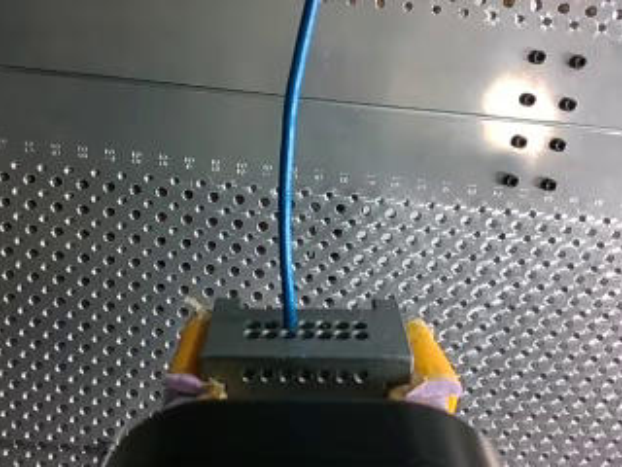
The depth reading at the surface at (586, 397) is 51.7 cm.
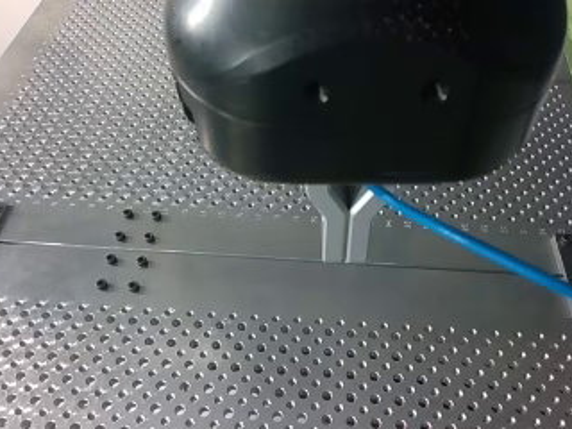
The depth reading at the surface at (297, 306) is 51.1 cm.
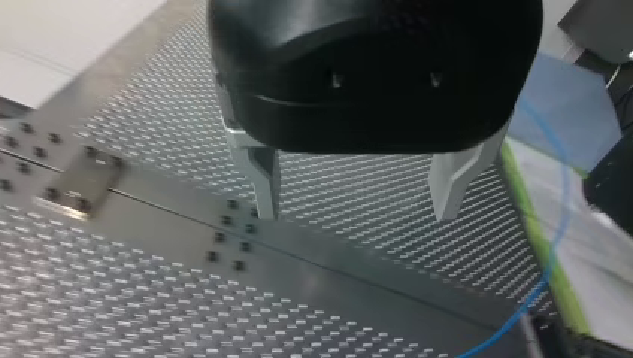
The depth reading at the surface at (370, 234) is 64.1 cm.
